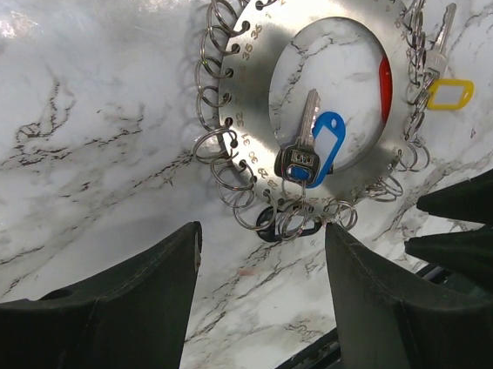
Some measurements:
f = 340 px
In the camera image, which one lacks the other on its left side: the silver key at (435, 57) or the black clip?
The black clip
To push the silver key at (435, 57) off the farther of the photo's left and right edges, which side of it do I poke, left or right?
Right
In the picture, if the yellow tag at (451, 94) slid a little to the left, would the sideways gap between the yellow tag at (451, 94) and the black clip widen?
No
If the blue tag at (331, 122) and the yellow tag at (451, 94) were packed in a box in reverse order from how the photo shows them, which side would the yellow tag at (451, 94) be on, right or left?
Left
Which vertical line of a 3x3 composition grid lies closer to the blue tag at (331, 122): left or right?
Right
